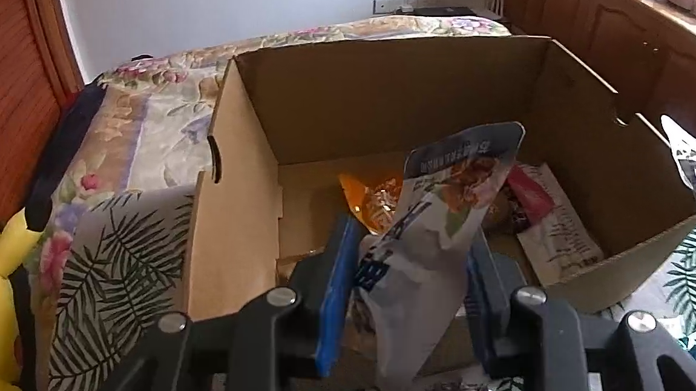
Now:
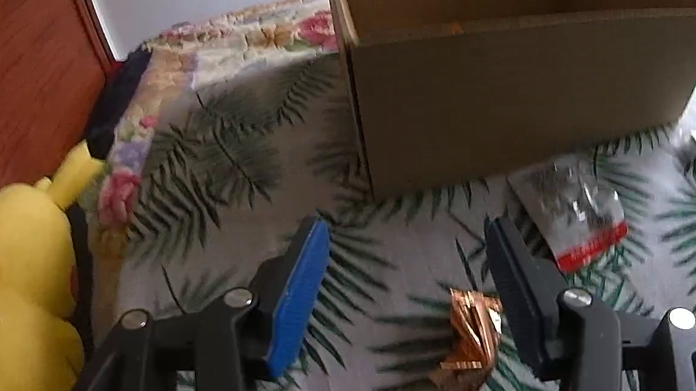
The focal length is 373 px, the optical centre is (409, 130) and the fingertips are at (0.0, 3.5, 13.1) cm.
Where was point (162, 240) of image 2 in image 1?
[78, 384]
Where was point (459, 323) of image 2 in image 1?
out of view
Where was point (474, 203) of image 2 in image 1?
out of view
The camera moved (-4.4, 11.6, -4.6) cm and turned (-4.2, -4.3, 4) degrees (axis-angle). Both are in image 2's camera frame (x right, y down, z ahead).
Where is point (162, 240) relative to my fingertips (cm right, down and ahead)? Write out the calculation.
Match in image 1: (78, 384)
Lens distortion: too large to triangulate
Depth ~ 21.8 cm
Right of the camera ~ -17.9 cm
Down from the camera ~ 8.0 cm
Offset = (right, down, depth) - fingertips = (-17.9, 8.0, 21.8) - (0.0, 3.5, 13.1) = (-17.9, 4.5, 8.7) cm
Is that point where the fingertips would close? no
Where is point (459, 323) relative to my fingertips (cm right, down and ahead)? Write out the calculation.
Match in image 1: out of view, so can't triangulate
Depth ~ 16.4 cm
Right of the camera ~ 2.5 cm
Down from the camera ~ 9.5 cm
Offset = (right, down, depth) - fingertips = (2.5, 9.5, 16.4) - (0.0, 3.5, 13.1) = (2.5, 6.0, 3.3) cm
Is that point where the fingertips would close? no
